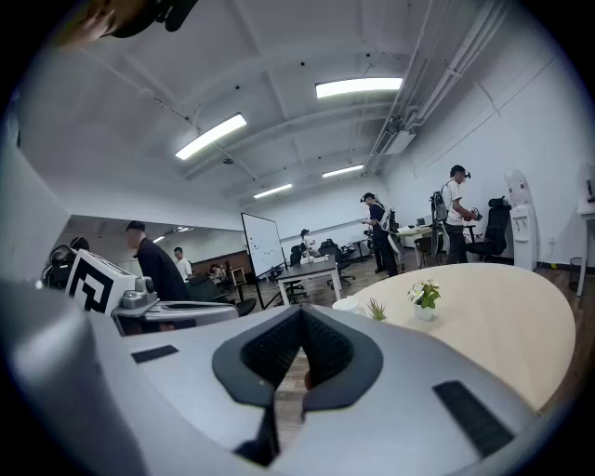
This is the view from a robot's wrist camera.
which one closer to camera, the point at (231,219) or the bottle at (346,302)? Reply in plain English.
Answer: Between the point at (231,219) and the bottle at (346,302), the one more in the foreground is the bottle at (346,302).
which one closer to camera, the point at (236,216) or the point at (175,168)? Reply in plain English.
Answer: Between the point at (236,216) and the point at (175,168), the one more in the foreground is the point at (175,168).
which one closer to camera, the point at (340,240) or the point at (294,258)? Reply in plain English.
Answer: Between the point at (340,240) and the point at (294,258), the one more in the foreground is the point at (294,258).
